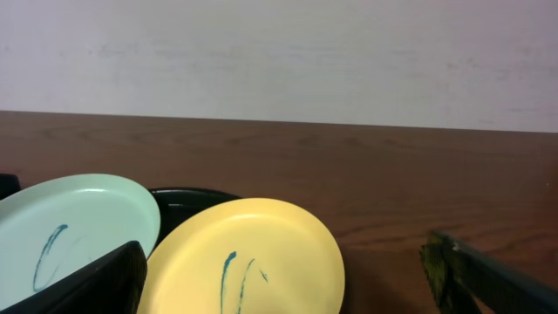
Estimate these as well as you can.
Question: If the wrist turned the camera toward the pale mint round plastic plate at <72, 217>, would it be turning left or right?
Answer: left

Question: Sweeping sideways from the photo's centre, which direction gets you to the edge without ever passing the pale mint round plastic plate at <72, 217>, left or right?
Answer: right

